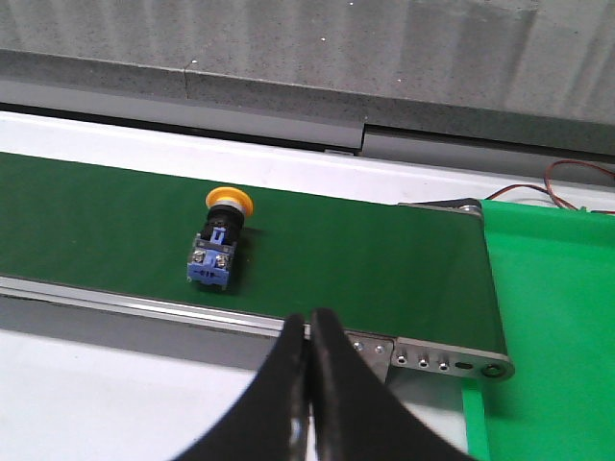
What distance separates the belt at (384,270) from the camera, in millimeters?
384 mm
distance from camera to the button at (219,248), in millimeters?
348 mm
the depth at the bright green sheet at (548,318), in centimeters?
44.2 cm
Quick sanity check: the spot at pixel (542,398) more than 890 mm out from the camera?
no
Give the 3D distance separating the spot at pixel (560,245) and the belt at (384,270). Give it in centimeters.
25.4 cm
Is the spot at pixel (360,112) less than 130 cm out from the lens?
yes
